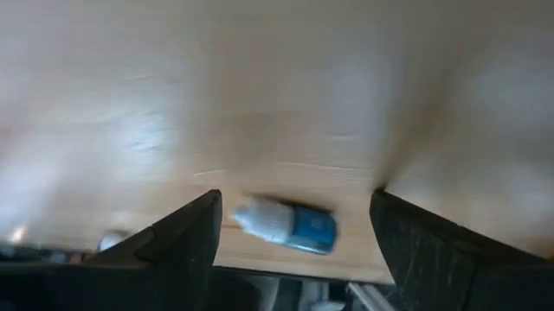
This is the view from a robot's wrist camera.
Prompt: I'd like the distance from the camera to the point at column 277, row 96.
1) 7.1 cm
2) 2.5 cm
3) 4.2 cm
Response: 1

Prompt: Give an estimate of the distance between the point at column 18, row 180 and the point at column 119, row 285.
1) 62.0 cm
2) 17.2 cm
3) 32.6 cm
Response: 2

Prompt: How far does the camera sit from the point at column 87, row 117?
1) 19.2 cm
2) 4.4 cm
3) 9.2 cm
Response: 3

